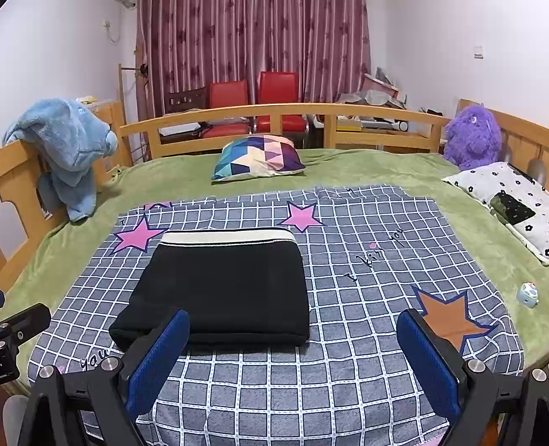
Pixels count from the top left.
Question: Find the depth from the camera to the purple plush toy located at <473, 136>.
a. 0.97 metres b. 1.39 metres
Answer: a

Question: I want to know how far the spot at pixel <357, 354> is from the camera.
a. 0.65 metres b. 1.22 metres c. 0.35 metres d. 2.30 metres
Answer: c

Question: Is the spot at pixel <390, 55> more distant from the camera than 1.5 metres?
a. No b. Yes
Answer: b

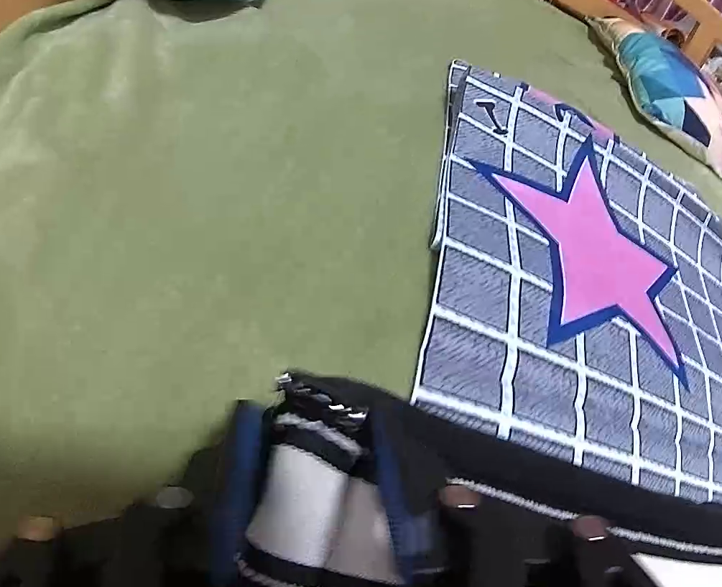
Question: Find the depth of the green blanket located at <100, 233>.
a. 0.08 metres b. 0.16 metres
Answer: b

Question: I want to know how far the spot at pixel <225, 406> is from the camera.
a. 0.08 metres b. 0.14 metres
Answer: b

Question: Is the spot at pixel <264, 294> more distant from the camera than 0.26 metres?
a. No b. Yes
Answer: a

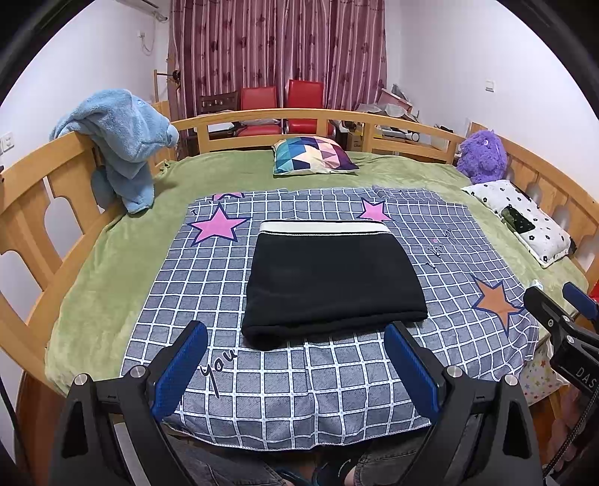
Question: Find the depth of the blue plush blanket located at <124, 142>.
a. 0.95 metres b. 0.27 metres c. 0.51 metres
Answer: c

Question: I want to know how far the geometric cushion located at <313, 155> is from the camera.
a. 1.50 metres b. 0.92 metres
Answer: b

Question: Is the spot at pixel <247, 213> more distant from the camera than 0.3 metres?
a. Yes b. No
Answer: a

